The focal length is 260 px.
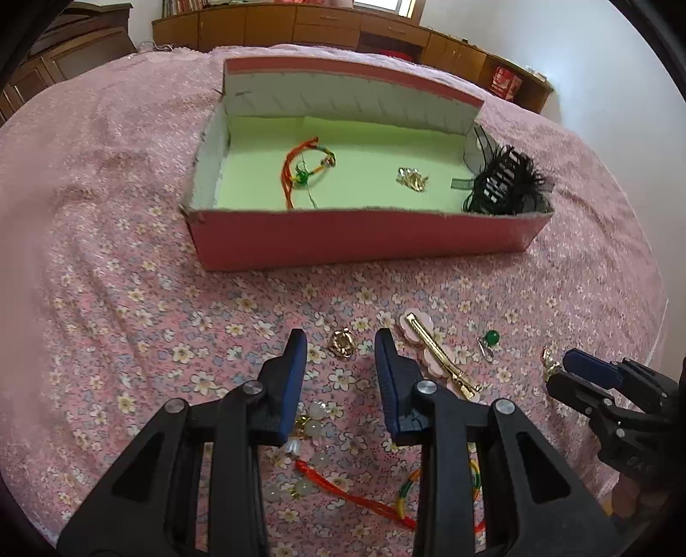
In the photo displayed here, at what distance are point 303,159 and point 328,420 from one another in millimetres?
200

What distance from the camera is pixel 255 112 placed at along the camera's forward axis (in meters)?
0.206

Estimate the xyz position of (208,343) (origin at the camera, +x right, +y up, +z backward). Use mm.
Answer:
(-67, -36, -120)

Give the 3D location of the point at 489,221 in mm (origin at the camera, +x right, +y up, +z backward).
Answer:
(95, 33, -144)

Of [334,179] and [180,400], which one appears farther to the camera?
[334,179]

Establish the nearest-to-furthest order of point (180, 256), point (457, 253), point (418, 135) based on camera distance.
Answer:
1. point (180, 256)
2. point (457, 253)
3. point (418, 135)

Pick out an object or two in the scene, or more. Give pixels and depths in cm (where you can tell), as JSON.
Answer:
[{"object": "pink flower hair clip", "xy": [433, 347], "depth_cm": 13.4}, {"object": "red-and-green cord bracelet", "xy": [307, 165]}, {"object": "red cardboard box", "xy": [352, 236], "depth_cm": 13.4}, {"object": "black feathered hair clip", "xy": [506, 182], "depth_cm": 18.8}, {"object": "green bead earring", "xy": [491, 339], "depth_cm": 14.2}, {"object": "red cord", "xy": [347, 495]}]

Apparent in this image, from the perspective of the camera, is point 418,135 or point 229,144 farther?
point 418,135

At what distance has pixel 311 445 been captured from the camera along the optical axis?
0.102m

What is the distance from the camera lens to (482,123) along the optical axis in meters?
0.362

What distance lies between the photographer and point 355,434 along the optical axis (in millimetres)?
107

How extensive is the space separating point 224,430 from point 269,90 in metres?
0.247

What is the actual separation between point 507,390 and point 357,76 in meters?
0.274

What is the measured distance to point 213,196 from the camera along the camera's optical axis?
16.6 centimetres

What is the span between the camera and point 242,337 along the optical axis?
12.7cm

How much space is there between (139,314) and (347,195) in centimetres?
16.5

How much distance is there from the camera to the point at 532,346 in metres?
0.143

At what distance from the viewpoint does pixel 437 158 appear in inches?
10.33
